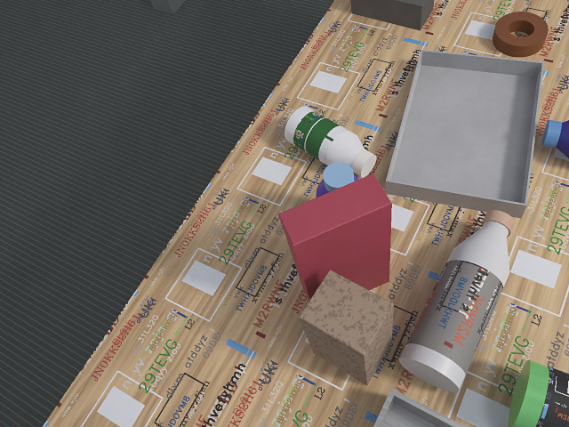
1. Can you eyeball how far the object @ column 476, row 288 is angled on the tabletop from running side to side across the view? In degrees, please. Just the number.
59
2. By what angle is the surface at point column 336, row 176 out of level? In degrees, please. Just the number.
0
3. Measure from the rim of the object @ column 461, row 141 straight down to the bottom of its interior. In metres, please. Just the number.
0.025
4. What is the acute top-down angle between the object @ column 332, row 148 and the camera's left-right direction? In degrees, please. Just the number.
42
